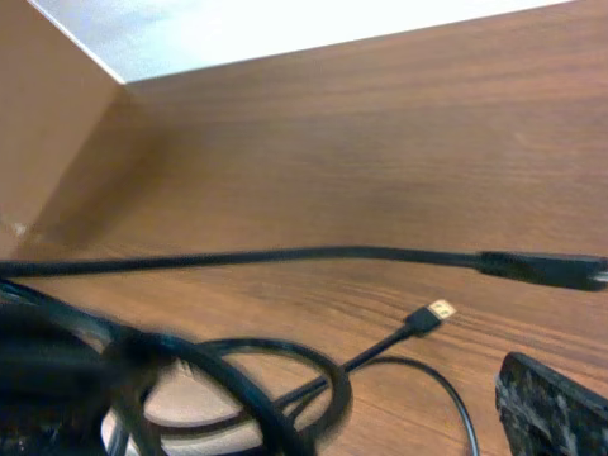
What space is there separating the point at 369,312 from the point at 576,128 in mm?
267

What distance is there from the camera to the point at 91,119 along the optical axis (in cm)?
96.5

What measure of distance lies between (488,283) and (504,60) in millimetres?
275

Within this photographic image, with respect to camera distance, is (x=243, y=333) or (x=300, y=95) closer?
(x=243, y=333)

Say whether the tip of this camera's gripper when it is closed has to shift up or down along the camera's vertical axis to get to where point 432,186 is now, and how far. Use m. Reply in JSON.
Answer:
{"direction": "up", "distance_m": 0.078}

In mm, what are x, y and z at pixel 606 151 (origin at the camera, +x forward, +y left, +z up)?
(371, -273, 69)

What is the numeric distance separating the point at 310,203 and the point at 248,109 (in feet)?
0.842

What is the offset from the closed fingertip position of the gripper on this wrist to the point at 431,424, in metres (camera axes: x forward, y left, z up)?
(0.238, -0.104, -0.125)

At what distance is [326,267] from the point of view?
1.496 feet

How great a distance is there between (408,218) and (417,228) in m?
0.017

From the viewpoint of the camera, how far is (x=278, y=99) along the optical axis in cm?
65.3

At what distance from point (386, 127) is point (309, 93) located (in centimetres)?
16.5

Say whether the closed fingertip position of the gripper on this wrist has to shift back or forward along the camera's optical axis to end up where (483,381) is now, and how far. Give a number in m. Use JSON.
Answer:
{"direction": "forward", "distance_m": 0.235}

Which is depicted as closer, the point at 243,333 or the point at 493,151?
the point at 493,151

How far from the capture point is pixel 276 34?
68.4cm

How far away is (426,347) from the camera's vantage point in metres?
0.364

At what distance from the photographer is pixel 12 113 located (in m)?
0.834

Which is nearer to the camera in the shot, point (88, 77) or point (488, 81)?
point (488, 81)

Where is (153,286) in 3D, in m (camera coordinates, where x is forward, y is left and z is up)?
(0.582, 0.213, -0.084)

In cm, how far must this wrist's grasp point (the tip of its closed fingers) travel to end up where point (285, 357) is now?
34.7

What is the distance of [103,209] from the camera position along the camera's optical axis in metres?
0.756

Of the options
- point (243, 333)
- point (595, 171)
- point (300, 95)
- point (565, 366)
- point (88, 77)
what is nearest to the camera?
point (565, 366)

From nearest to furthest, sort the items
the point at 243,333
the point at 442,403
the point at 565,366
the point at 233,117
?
the point at 565,366 → the point at 442,403 → the point at 243,333 → the point at 233,117

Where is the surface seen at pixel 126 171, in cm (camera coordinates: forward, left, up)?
(78.5, 34.2, 10.8)

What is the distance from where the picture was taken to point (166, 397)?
0.475 metres

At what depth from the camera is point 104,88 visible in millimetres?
982

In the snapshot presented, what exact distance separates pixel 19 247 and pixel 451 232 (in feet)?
2.840
